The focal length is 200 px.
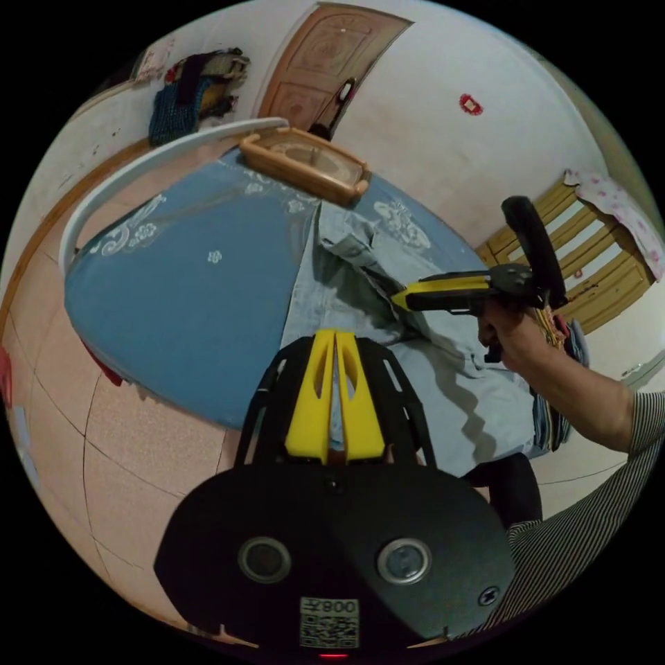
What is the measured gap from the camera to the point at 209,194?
332 mm

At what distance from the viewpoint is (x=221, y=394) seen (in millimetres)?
237

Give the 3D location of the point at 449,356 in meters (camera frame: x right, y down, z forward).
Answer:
(0.280, 0.046, 0.421)

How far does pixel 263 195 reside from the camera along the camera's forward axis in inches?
15.86

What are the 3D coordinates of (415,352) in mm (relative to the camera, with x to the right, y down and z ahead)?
(170, 31, 383)

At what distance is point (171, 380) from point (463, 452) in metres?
0.59

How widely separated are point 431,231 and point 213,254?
89.8 centimetres

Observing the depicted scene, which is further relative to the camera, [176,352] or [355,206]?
[355,206]

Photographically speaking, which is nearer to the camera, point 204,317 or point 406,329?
point 204,317

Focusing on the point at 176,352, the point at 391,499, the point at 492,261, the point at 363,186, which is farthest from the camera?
the point at 492,261

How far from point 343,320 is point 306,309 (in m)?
0.07

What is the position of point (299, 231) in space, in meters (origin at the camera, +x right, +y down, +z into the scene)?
(-0.080, -0.243, 0.405)

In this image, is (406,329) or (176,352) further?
(406,329)

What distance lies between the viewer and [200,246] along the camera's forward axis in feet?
0.94

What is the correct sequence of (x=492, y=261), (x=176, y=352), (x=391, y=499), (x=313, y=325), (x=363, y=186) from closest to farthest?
(x=391, y=499) → (x=176, y=352) → (x=313, y=325) → (x=363, y=186) → (x=492, y=261)

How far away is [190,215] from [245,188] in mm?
174

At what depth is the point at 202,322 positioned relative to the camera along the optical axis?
0.829 feet

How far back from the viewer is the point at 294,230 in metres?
0.40

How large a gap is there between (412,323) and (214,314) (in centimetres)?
36.3

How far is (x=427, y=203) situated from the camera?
2272mm

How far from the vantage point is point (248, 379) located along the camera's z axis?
0.849 ft

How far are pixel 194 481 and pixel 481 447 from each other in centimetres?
103.4

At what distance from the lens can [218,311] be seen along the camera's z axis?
0.882 ft
